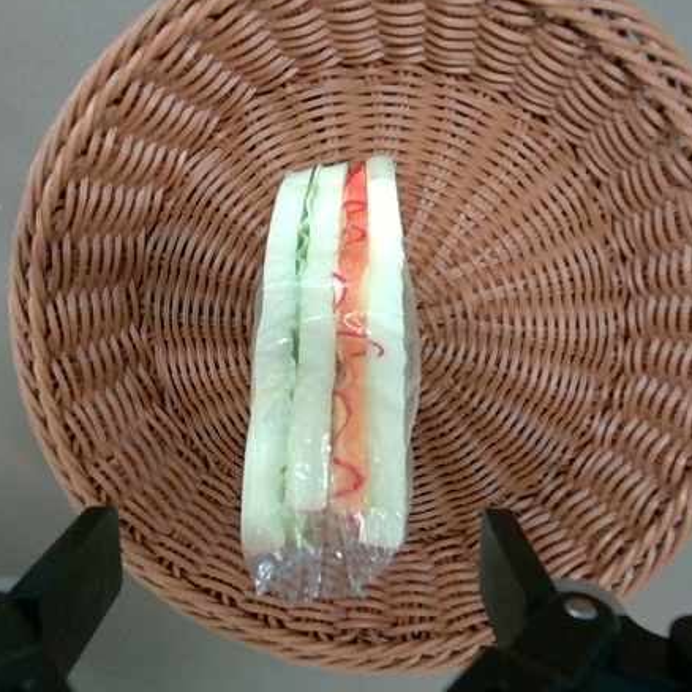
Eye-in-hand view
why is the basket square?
it isn't square, the basket is round.
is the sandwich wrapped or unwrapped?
wrapped in clear plastic
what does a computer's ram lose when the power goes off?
the data stored in it
Give the straight-line distance between the sandwich at (326, 376) and the tool tip. Use inches. Roughly is fine.
2 inches
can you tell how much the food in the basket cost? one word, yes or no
no
